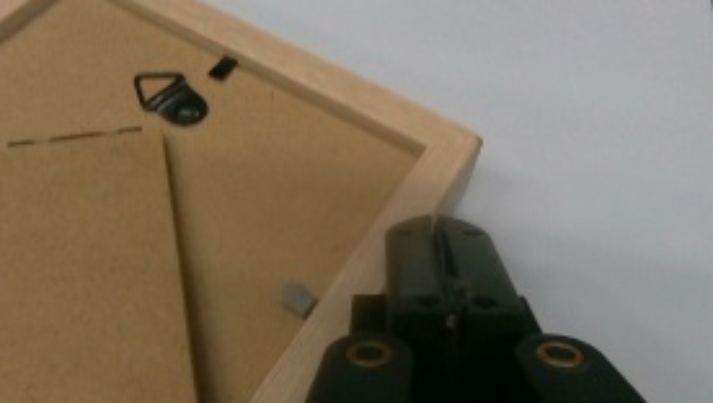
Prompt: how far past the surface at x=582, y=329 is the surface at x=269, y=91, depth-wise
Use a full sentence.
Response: Taking the surface at x=582, y=329 as the reference, the surface at x=269, y=91 is farther away by 33 mm.

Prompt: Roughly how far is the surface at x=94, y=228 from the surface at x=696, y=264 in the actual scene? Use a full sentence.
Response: A string stretched from the surface at x=94, y=228 to the surface at x=696, y=264 would measure 150 mm.

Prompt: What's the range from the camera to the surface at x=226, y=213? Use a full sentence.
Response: The estimated depth of the surface at x=226, y=213 from the camera is 140 mm.

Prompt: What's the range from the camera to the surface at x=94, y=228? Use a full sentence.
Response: Seen from the camera, the surface at x=94, y=228 lies at a depth of 129 mm.

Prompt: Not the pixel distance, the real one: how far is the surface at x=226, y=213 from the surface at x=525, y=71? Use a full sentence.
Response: From the surface at x=226, y=213 to the surface at x=525, y=71 it is 102 mm.

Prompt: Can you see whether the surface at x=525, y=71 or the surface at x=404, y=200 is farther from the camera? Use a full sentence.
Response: Of the pair the surface at x=525, y=71 and the surface at x=404, y=200, the one farther out is the surface at x=525, y=71.

